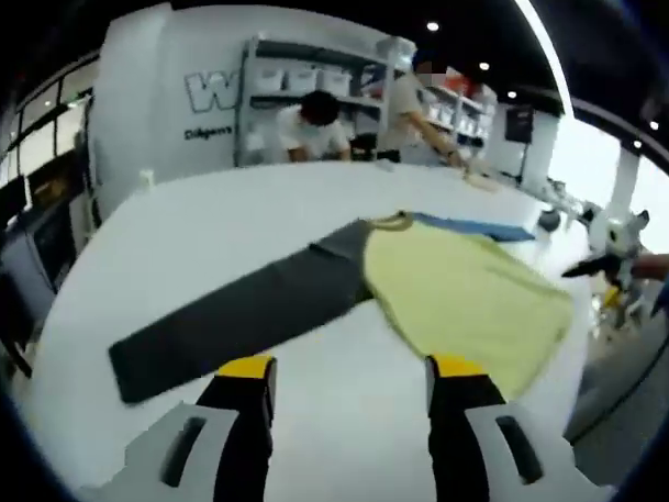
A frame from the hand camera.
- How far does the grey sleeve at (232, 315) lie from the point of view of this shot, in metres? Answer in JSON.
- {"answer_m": 0.233}
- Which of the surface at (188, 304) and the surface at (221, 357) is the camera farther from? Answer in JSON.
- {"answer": "surface at (188, 304)"}
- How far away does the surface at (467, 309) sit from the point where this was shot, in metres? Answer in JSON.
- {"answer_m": 0.262}
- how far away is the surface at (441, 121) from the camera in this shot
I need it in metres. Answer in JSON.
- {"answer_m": 2.835}
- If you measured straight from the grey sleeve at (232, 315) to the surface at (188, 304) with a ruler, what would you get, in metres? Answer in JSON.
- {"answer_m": 0.064}
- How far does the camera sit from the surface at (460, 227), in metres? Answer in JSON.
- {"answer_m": 0.499}
